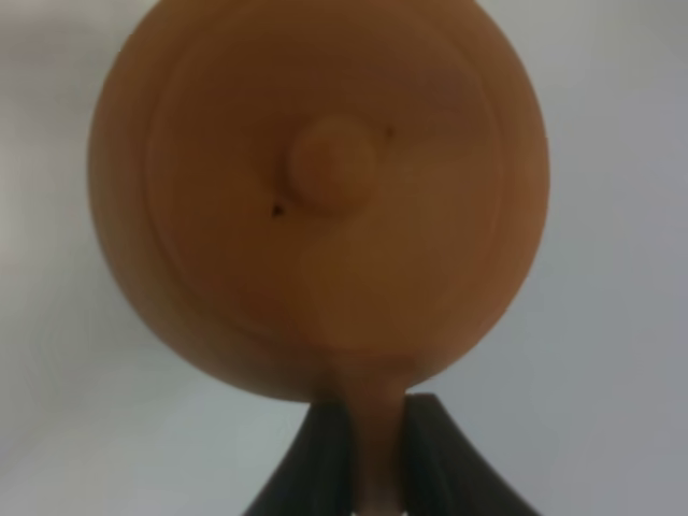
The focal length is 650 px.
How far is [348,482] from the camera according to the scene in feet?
0.335

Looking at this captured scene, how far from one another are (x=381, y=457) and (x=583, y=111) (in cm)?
22.1

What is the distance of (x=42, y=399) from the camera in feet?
0.607

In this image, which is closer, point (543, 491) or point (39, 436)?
point (39, 436)

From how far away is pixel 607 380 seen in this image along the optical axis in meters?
0.320

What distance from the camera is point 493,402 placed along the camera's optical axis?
30.7 centimetres

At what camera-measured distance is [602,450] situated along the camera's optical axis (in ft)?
1.061

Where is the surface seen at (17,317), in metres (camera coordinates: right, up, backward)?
(-0.086, -0.015, -0.173)

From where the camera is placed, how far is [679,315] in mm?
329

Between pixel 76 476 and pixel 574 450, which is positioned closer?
pixel 76 476

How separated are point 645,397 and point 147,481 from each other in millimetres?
244

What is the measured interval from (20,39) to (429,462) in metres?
0.141

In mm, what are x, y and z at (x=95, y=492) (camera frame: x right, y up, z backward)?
(-79, -74, -210)

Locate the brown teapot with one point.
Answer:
[324, 216]

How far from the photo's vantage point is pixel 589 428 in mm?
319

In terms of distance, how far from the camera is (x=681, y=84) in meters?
0.303

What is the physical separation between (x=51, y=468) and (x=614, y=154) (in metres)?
0.256

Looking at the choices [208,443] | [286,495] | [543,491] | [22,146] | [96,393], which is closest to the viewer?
[286,495]
